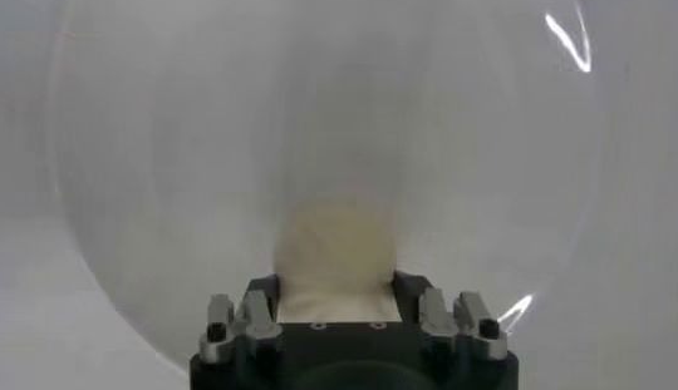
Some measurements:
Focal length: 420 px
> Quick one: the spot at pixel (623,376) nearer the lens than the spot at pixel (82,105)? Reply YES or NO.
NO
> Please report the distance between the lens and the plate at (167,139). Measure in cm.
Approximately 23.1 cm.
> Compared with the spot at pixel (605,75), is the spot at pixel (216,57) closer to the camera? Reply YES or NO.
YES
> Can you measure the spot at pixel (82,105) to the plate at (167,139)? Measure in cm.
roughly 4.7 cm
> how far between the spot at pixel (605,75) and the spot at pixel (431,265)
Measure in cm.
I'd say 18.6 cm.
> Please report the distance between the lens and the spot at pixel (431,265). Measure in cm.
Roughly 28.5 cm from the viewpoint.
